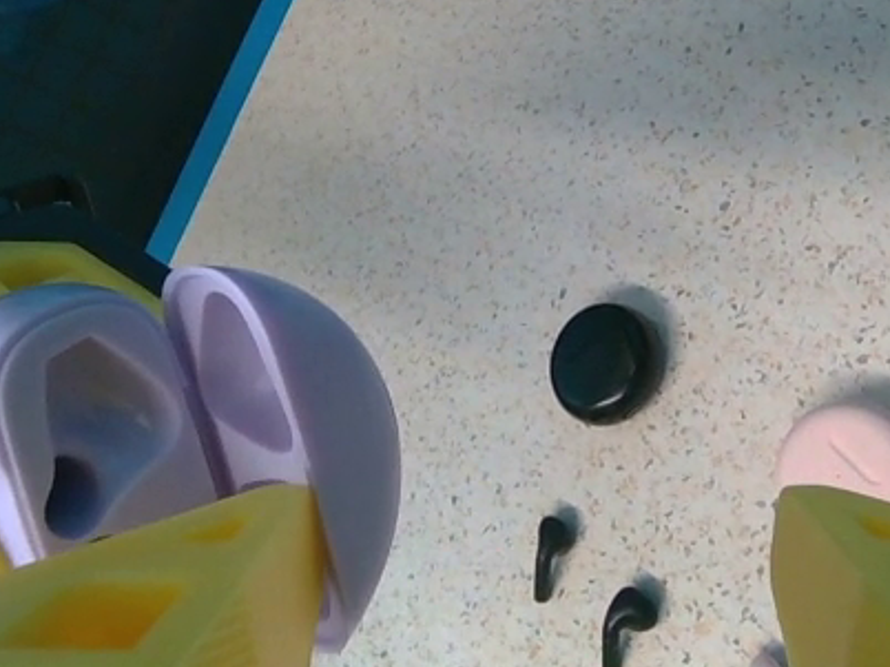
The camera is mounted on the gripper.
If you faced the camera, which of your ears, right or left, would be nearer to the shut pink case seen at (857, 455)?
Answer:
left
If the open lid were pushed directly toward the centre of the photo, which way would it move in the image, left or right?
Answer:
right
